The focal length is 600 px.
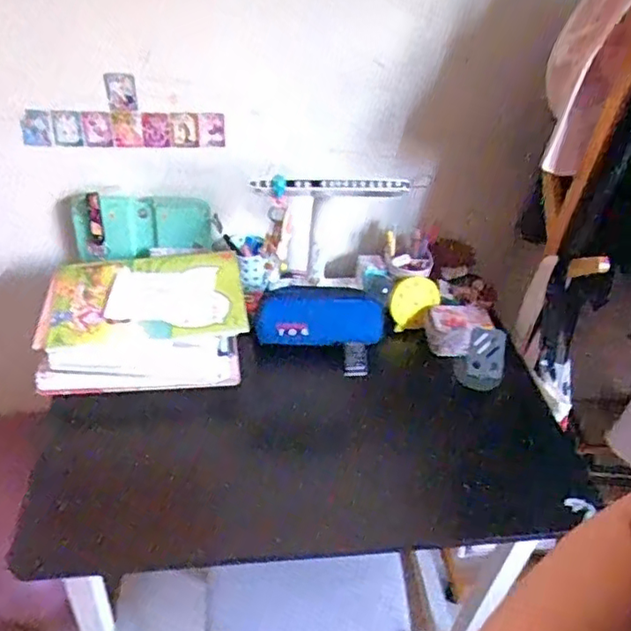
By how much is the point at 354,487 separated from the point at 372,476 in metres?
0.039

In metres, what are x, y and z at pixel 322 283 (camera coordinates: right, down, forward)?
(0.013, -0.062, 1.165)

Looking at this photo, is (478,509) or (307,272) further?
(307,272)

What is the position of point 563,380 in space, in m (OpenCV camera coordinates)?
(0.467, 0.122, 1.133)

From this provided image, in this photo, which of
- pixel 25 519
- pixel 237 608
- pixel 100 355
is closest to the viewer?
pixel 100 355

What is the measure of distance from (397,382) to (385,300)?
0.159m

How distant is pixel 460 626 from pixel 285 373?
884mm

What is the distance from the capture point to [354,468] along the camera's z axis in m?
1.067

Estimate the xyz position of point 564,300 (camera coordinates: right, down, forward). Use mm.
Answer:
(441, -26, 1066)

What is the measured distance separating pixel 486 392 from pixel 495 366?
51mm

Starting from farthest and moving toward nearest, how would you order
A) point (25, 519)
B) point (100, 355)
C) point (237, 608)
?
point (25, 519) > point (237, 608) > point (100, 355)

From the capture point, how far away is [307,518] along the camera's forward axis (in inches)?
42.73

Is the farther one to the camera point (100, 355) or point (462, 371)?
point (462, 371)

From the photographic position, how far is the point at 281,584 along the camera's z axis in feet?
3.423

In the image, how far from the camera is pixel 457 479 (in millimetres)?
1032

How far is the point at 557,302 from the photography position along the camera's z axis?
1.062 metres

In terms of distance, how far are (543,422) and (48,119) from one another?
3.109 feet

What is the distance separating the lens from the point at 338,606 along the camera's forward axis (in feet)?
3.375

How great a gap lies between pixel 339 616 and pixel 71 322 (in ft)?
2.155

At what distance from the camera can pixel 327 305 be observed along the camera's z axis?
111.4cm

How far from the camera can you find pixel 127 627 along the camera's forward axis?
1246mm

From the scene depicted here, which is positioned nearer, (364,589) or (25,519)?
(364,589)

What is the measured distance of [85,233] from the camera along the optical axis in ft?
3.457
